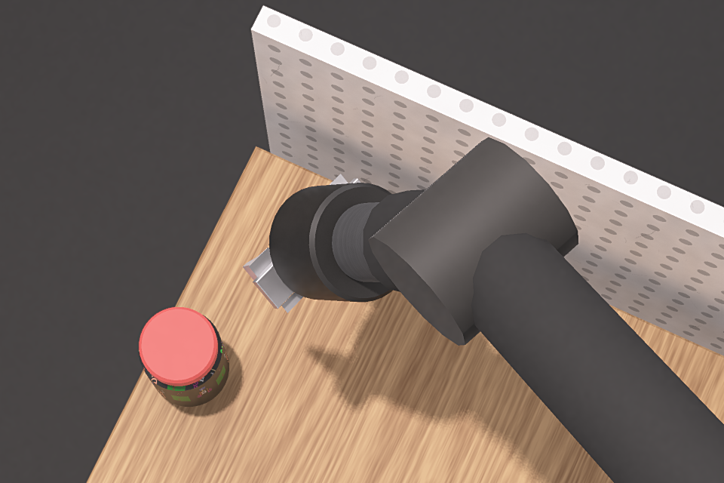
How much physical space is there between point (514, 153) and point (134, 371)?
45.70 inches

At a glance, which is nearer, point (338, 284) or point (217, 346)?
point (338, 284)

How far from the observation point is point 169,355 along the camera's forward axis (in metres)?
1.187

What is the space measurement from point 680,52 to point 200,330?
104.4 centimetres

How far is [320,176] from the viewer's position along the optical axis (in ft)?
4.349

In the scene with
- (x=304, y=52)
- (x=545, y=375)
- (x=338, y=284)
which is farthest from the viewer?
(x=304, y=52)

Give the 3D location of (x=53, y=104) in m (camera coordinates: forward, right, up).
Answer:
(2.031, -0.377, 0.168)

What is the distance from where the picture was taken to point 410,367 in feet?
4.222

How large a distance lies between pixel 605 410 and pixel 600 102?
4.223ft

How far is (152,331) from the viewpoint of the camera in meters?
1.192

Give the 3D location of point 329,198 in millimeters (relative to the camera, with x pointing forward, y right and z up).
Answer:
(977, -19, 25)

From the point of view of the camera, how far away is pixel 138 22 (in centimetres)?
205.9

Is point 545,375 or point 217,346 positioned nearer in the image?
point 545,375

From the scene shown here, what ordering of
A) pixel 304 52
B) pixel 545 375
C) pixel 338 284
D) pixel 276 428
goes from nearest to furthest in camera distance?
pixel 545 375 → pixel 338 284 → pixel 304 52 → pixel 276 428

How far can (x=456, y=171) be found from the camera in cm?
86.8

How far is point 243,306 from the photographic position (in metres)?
1.298

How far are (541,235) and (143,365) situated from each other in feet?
1.449

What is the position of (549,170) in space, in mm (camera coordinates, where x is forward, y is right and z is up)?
(1179, 133, 51)

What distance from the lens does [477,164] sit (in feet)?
2.827

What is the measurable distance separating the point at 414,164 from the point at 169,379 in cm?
27.0

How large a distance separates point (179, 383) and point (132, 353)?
2.568ft

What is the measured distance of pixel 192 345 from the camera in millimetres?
1190

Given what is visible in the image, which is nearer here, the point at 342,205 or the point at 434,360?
the point at 342,205
